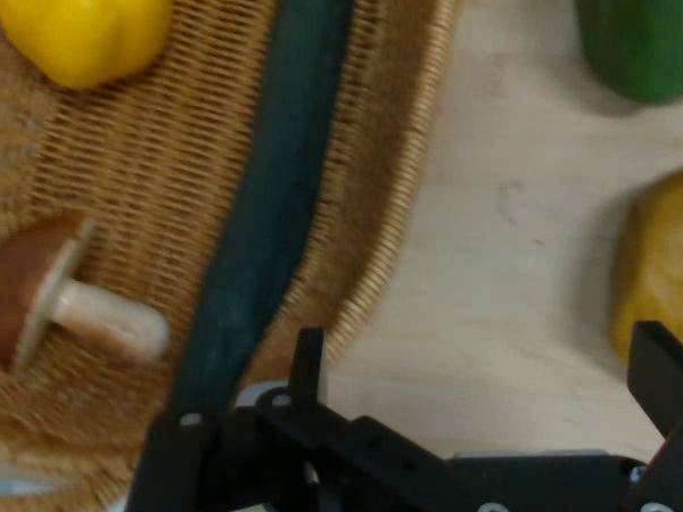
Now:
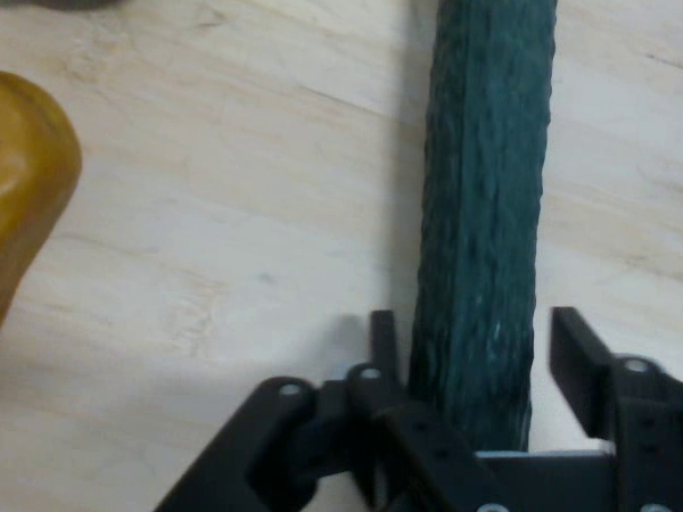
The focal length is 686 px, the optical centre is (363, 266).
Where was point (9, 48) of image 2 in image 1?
[648, 161]
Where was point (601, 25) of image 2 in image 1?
out of view
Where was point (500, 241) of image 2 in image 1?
out of view
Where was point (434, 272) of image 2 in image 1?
out of view
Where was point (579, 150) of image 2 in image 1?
out of view
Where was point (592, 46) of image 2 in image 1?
out of view
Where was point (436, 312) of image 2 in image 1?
out of view
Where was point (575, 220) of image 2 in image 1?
out of view
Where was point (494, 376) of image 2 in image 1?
out of view
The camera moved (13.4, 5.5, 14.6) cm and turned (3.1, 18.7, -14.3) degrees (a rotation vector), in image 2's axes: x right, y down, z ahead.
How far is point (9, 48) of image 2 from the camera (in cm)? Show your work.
Match in image 1: (648, 161)
Lens distortion: small
Without the rotation = (648, 161) rotated by (-3.1, -18.7, 14.3) degrees = (422, 246)
Parallax in x = 422 − 9 = 413 px
Pixels from centre = 422 − 363 = 59 px
Depth = (focal length × move right − pixels from centre × move ahead) ÷ parallax = (686 × 13.4 − 59 × 14.6) ÷ 413 = (9192.4 − 861.4) ÷ 413 = 8331 ÷ 413 = 20.2 cm
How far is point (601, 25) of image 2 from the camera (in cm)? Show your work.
Match in image 1: out of view, so can't triangulate
Depth ≈ 26.2 cm
